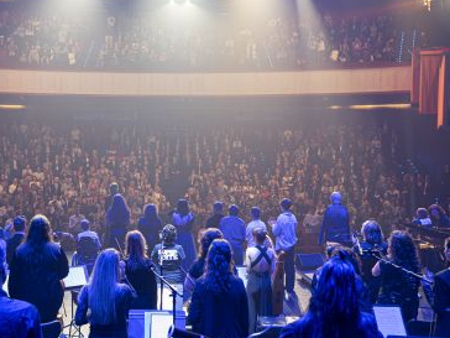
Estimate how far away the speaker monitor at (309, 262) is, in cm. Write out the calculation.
Endpoints: (295, 260), (324, 260)
Physical size ~ 40.8 cm
Apparent size = 324 - 295 = 29 px
Focal length ~ 690 px
Distance = focal length * physical size / apparent size = 690 * 40.8 / 29 = 970.8 cm
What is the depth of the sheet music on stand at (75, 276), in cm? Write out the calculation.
Endpoints: (62, 280), (88, 279)
Physical size ~ 31.1 cm
Apparent size = sqrt((88 - 62)**2 + (280 - 279)**2) = 26 px
Distance = focal length * physical size / apparent size = 690 * 31.1 / 26 = 825.3 cm
